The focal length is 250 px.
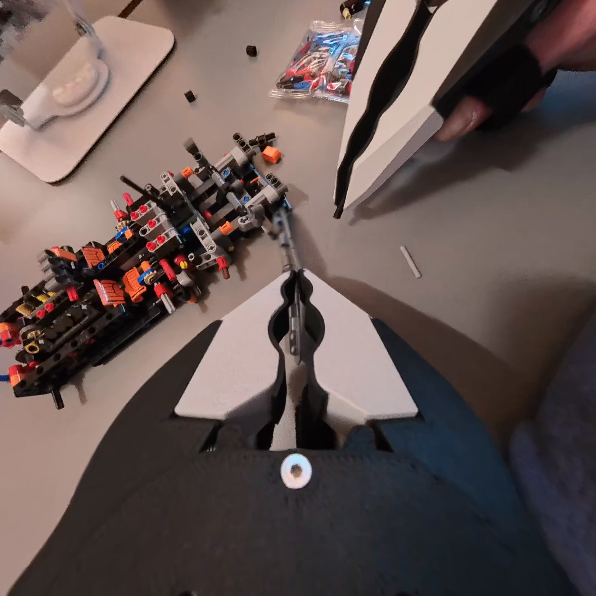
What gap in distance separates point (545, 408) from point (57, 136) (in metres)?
0.49

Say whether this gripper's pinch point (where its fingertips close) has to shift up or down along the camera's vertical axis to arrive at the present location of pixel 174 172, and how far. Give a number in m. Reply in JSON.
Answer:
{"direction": "up", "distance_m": 0.103}

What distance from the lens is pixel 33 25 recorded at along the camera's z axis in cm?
210.8

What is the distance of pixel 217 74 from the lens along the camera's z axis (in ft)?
0.85

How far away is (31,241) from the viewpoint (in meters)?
0.26

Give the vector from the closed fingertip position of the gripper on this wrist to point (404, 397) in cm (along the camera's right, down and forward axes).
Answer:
(2.9, 4.2, -8.4)

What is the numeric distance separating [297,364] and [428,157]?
17.7cm

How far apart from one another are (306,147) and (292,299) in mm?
150

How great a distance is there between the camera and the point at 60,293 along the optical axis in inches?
7.13

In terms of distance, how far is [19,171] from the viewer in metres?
0.29

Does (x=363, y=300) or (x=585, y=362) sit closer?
(x=585, y=362)

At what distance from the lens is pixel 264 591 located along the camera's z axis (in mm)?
36

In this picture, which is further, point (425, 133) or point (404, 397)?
point (425, 133)

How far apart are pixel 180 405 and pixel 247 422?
18 mm

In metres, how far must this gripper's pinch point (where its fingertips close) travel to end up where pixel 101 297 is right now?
0.14

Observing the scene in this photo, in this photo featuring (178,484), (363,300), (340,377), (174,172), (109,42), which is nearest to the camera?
(178,484)

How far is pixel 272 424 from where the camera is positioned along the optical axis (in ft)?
0.52

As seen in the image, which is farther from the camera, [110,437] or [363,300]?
[363,300]

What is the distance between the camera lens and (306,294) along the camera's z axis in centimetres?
11.8

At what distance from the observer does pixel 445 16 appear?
106 millimetres

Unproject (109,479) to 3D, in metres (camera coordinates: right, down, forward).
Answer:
(-0.039, 0.037, 0.051)

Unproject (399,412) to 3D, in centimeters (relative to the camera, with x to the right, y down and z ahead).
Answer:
(2.6, 2.9, 6.4)

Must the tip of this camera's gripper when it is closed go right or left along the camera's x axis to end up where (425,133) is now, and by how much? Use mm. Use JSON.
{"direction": "right", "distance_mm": 62}

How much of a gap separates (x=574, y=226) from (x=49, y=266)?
32.7cm

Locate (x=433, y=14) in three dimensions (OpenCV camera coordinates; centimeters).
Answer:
(5.9, -12.4, 10.9)

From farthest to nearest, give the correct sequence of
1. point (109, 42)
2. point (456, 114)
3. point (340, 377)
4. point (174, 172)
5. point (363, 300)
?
1. point (109, 42)
2. point (174, 172)
3. point (363, 300)
4. point (456, 114)
5. point (340, 377)

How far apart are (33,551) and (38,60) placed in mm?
571
